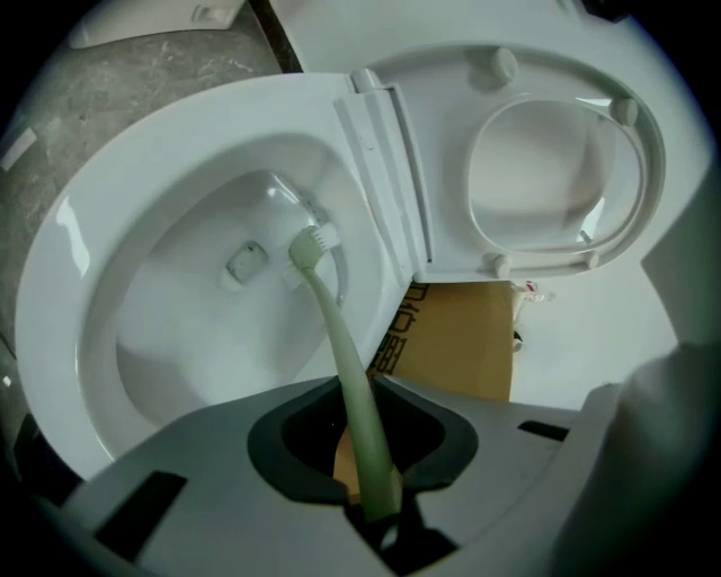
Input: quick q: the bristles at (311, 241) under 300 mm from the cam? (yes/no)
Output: yes
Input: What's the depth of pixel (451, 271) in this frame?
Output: about 35.3 cm
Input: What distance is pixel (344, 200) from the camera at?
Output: about 23.3 cm
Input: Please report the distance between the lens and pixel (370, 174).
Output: about 19.7 cm
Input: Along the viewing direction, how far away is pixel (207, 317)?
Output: about 26.3 cm
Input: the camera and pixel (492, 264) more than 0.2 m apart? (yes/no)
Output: yes
